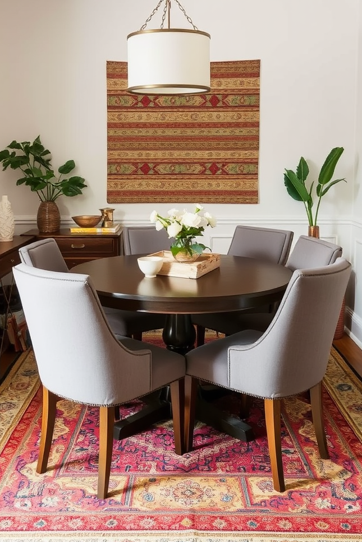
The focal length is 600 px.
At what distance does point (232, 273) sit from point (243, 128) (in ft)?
6.77

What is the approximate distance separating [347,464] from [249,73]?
10.4 ft

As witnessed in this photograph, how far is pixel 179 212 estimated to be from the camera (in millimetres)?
3107

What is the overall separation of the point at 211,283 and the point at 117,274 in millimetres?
538

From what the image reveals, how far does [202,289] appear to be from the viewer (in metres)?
2.79

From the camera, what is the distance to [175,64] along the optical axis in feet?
9.24

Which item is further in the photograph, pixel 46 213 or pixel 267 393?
pixel 46 213

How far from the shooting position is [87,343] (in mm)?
2374

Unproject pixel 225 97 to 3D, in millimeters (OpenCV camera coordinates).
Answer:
(363, -1417, 4832)

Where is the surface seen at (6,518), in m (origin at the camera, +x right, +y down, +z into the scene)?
(-0.68, 0.96, 2.40)

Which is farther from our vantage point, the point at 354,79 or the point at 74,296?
the point at 354,79

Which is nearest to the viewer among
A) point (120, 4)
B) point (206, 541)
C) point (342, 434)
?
point (206, 541)

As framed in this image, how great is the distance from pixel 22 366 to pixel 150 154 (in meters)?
1.98

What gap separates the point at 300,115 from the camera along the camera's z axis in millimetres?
4876

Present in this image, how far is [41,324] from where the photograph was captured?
2.47m

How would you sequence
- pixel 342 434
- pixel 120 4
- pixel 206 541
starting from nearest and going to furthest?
pixel 206 541
pixel 342 434
pixel 120 4

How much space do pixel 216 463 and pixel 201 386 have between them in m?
0.73

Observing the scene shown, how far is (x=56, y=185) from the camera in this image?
4760mm

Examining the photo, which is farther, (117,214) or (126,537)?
(117,214)

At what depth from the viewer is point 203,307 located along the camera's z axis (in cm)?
264

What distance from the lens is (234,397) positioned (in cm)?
358

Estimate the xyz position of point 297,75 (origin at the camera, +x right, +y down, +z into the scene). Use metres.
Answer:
(0.95, -1.59, 4.83)

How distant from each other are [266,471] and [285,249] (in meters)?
1.50
